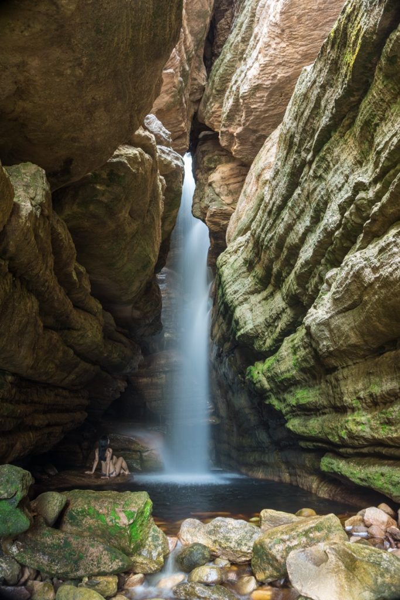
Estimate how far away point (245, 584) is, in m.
5.119
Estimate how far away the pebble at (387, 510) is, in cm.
699.6
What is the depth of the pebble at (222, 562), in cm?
571.3
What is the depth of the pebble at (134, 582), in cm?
530.5
